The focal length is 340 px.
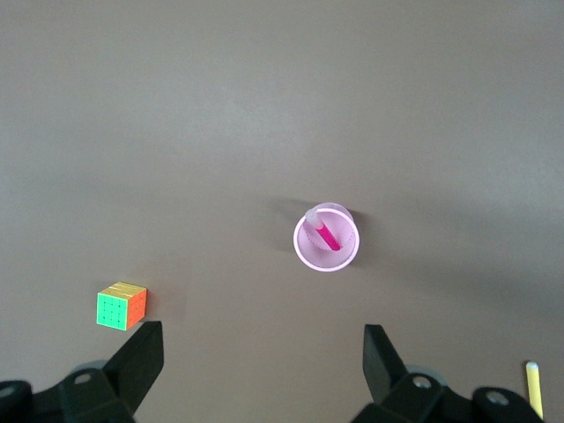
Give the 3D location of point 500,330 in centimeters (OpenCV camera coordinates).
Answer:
(34.5, 18.5, 54.0)

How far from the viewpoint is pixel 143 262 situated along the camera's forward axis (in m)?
0.633

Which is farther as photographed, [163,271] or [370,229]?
[163,271]

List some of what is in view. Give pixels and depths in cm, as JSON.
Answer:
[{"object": "pink cup", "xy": [300, 248], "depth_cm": 49.4}, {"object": "pink marker", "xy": [325, 235], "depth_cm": 50.3}]

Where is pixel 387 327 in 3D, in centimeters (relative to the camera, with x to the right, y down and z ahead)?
(17.2, 18.8, 57.1)

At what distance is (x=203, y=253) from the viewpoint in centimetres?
61.0

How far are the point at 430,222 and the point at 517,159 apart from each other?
0.153 metres

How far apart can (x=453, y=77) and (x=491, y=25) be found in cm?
8.3

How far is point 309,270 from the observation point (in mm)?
580

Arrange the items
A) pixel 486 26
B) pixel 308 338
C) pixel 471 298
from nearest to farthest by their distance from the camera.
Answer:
pixel 486 26
pixel 471 298
pixel 308 338

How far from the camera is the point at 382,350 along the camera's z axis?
12.6cm

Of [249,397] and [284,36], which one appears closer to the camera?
[284,36]

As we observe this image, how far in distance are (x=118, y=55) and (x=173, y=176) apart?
0.226m

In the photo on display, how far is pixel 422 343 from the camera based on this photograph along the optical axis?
56.4 cm

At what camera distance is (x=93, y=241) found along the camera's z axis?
2.118ft

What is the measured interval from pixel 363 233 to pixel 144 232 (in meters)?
0.390

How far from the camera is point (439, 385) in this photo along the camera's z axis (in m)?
0.104

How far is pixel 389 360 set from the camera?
0.390 ft
